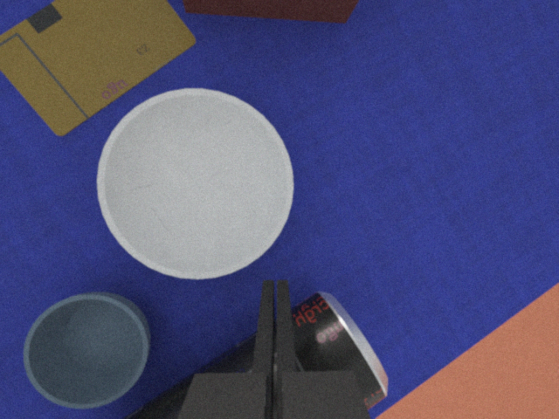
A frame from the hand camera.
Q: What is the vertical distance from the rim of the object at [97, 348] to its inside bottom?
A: 17 millimetres.
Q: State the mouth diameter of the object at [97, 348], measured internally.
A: 47 millimetres.
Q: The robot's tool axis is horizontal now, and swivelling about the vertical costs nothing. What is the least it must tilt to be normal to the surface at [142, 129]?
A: 36 degrees.
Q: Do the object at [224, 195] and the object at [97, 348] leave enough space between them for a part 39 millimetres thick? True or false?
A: False.
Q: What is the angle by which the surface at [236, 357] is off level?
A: 79 degrees.
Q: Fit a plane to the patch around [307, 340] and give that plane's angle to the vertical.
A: 40 degrees.
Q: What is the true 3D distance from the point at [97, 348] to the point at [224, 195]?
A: 100 millimetres.
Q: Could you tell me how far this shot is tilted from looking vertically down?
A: 8 degrees.
